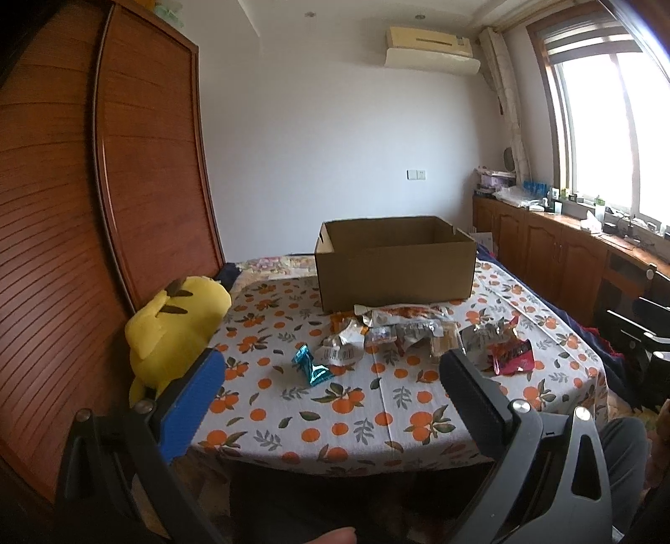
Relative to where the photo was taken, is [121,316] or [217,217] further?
[217,217]

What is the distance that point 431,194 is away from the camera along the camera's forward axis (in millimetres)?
2146

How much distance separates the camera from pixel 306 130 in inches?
75.16

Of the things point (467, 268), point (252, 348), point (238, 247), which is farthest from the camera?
point (238, 247)

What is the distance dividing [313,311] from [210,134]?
86.56 inches

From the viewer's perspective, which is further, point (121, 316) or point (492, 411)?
point (121, 316)

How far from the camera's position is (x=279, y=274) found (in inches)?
51.57

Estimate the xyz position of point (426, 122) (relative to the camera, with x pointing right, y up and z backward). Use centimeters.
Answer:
(83.3, 137.6, -186.9)

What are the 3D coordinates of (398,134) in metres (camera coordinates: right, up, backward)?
(0.565, 1.232, -1.928)

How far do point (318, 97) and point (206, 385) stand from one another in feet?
7.575

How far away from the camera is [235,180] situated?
206.3cm

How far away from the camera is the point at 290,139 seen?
1.938m

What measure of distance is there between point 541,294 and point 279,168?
7.487ft

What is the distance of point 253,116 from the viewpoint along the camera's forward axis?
1.828 m

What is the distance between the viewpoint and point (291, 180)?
2.089 meters

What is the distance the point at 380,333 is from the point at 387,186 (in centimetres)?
199.7

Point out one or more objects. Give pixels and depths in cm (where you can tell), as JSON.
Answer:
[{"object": "teal wrapper", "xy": [312, 366], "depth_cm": 33.7}, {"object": "wooden slatted wardrobe", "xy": [84, 209]}, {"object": "yellow plush toy", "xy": [176, 327], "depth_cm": 58.0}, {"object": "orange-print cloth", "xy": [335, 402], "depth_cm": 29.6}, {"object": "red-pink packet", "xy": [513, 356], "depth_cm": 29.9}, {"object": "open brown cardboard box", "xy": [394, 268], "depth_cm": 44.7}]

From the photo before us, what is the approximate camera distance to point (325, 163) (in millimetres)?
2036
